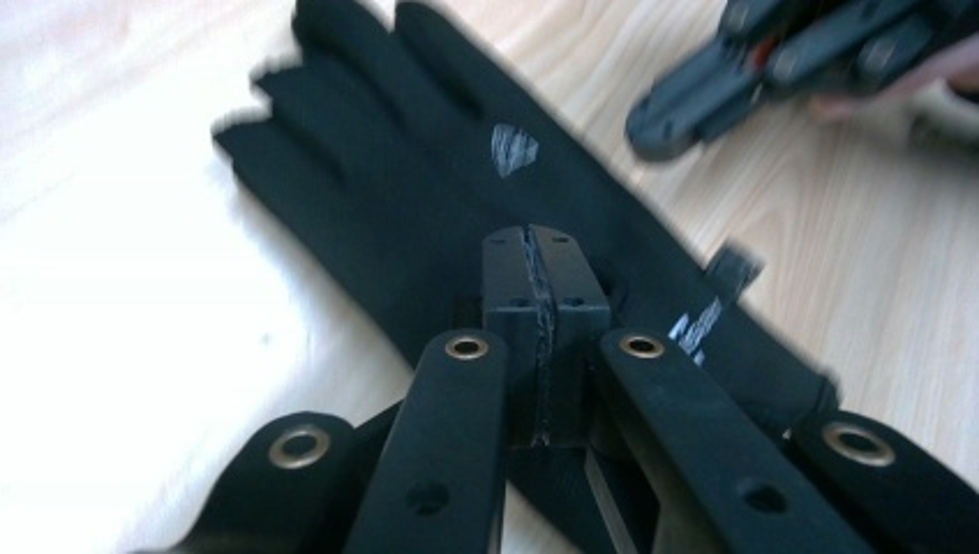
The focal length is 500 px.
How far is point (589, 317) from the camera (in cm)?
8.5
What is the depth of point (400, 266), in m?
0.145
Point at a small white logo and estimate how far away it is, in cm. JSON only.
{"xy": [516, 144], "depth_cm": 17.9}
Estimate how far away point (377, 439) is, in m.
0.066
